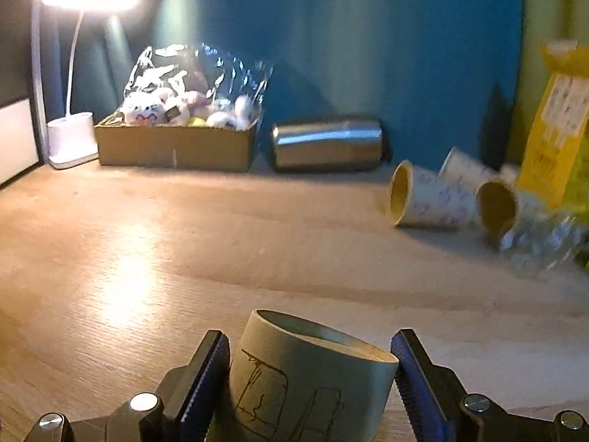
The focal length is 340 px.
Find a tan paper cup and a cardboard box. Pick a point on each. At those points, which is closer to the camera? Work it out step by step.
Tan paper cup: at (420, 197), depth ≈ 32.8 cm
Cardboard box: at (174, 147), depth ≈ 44.6 cm
Depths: 32.8 < 44.6
Closer: tan paper cup
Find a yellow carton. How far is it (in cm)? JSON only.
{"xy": [568, 167], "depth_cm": 33.1}
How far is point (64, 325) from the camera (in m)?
0.200
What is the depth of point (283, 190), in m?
0.426
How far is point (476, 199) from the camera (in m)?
0.347
